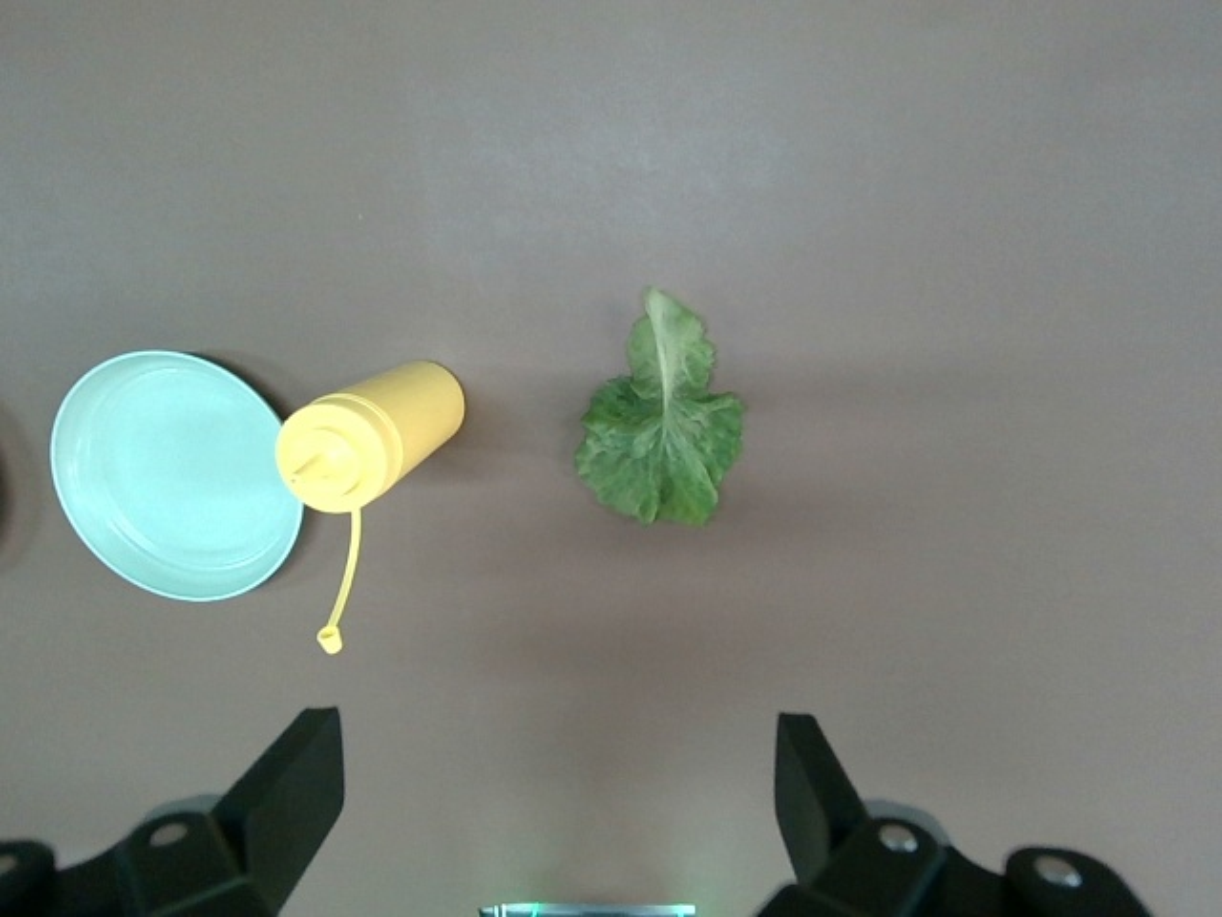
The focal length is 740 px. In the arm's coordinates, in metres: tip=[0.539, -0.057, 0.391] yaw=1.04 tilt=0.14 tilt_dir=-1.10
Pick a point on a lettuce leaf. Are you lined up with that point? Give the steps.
Lettuce leaf: at (659, 447)
Going straight down, the gripper lands at: (636, 419)
Offset right in the picture: about 0.016 m
Offset up in the picture: about -0.020 m
Picture right, in the arm's axes = (cos(yaw), sin(yaw)) = (cos(1.04), sin(1.04)) = (0.506, 0.862)
Picture up, in the arm's axes = (-sin(yaw), cos(yaw)) = (-0.862, 0.506)
Move = offset right * picture right + offset up * picture up = 0.016 * (0.506, 0.862) + (-0.020) * (-0.862, 0.506) = (0.025, 0.004) m
Target = tip + move = (0.539, -0.057) + (0.025, 0.004) = (0.564, -0.053) m
Distance to move = sqrt(0.025^2 + 0.004^2) = 0.025 m
Lined up (within 0.02 m)? 0.025 >= 0.02, so no
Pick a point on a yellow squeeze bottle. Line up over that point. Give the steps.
Yellow squeeze bottle: at (354, 440)
Going straight down, the gripper lands at: (636, 419)
Offset right in the picture: about -0.144 m
Offset up in the picture: about 0.016 m, ignoring height (the point only appears below the landing spot because of the viewpoint)
Picture right, in the arm's axes = (cos(yaw), sin(yaw)) = (cos(1.04), sin(1.04)) = (0.506, 0.862)
Picture up, in the arm's axes = (-sin(yaw), cos(yaw)) = (-0.862, 0.506)
Move = offset right * picture right + offset up * picture up = -0.144 * (0.506, 0.862) + 0.016 * (-0.862, 0.506) = (-0.087, -0.116) m
Target = tip + move = (0.539, -0.057) + (-0.087, -0.116) = (0.452, -0.173) m
Distance to move = sqrt((-0.087)^2 + (-0.116)^2) = 0.145 m
Already lined up (within 0.02 m)? 0.145 >= 0.02, so no
